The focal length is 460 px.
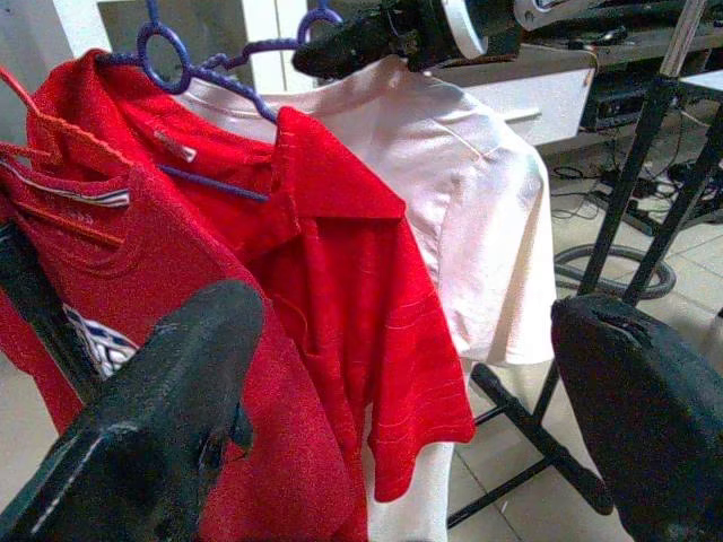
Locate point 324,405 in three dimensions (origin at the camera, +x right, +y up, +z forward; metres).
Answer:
(-0.029, -0.100, 0.335)

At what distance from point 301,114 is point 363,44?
65 mm

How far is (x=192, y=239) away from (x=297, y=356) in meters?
0.099

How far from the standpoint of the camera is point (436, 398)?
354 millimetres

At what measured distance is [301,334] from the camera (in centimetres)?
32.1

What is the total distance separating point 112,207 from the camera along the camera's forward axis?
26.0 centimetres

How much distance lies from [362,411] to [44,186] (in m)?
0.259

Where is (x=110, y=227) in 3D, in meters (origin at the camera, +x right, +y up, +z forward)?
(-0.150, 0.025, 0.270)

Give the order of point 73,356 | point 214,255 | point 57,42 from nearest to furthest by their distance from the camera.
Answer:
1. point 214,255
2. point 73,356
3. point 57,42

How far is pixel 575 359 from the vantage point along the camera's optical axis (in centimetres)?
9.0

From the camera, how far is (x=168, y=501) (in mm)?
63

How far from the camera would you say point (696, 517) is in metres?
0.064

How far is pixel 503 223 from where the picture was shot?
33.9 centimetres

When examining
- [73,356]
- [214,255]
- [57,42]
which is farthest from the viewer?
[57,42]

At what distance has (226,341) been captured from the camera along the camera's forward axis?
0.079m

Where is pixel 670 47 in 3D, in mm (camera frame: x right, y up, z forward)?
(359, 260, 540)

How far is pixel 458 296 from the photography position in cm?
37.7

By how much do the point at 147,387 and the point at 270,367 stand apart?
236 millimetres

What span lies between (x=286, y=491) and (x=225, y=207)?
0.710 ft

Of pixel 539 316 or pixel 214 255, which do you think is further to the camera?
pixel 539 316

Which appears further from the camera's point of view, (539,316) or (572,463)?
(572,463)

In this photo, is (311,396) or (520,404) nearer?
(311,396)

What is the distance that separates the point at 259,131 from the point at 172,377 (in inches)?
11.10
